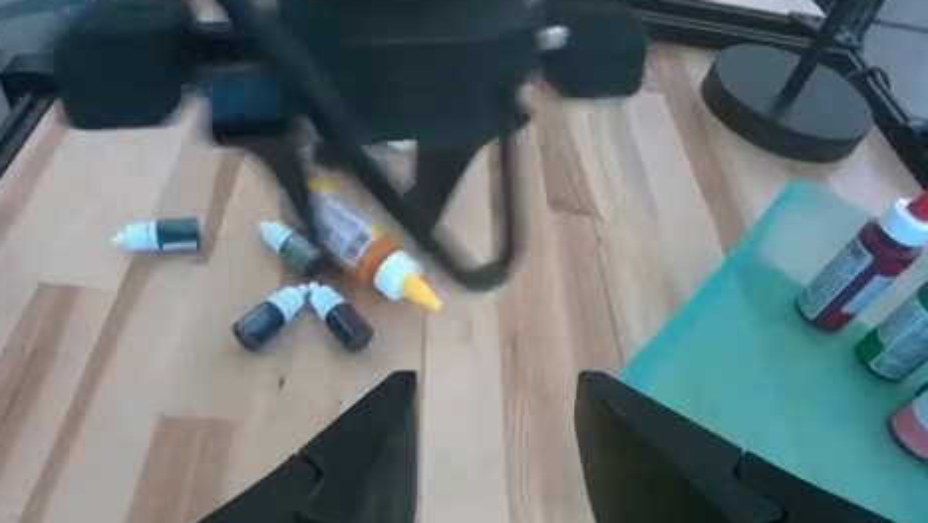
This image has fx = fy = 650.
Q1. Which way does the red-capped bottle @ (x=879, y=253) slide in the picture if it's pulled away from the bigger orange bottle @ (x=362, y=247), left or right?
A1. right

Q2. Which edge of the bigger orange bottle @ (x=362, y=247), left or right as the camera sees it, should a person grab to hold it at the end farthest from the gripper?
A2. left

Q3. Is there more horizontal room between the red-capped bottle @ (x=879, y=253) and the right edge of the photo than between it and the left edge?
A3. no

